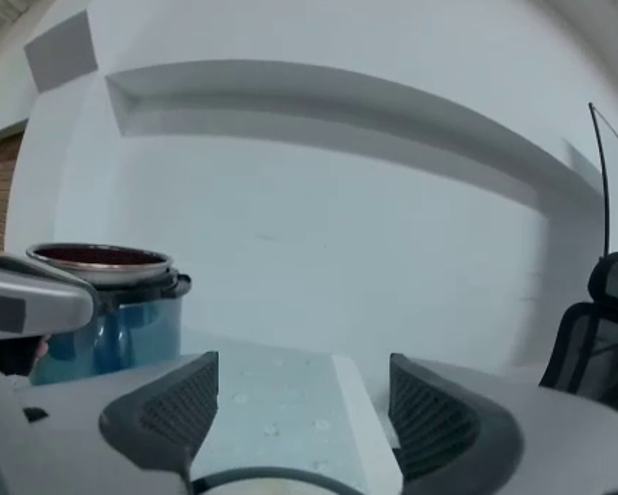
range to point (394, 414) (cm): 7.4
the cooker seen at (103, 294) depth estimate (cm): 16.6
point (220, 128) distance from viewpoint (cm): 58.4
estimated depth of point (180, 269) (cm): 58.6
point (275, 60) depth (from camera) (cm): 42.9
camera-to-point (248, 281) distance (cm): 59.5
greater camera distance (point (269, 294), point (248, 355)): point (269, 294)
